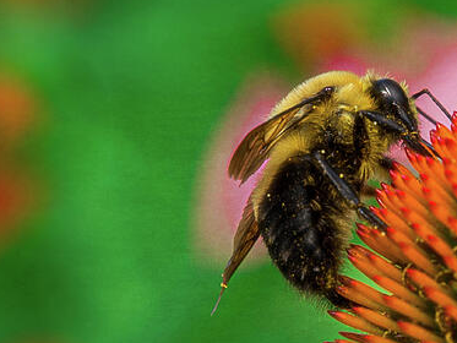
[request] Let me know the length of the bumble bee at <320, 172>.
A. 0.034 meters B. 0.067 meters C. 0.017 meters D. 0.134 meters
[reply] C
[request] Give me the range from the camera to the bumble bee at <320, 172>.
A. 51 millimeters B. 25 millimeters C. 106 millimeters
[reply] C
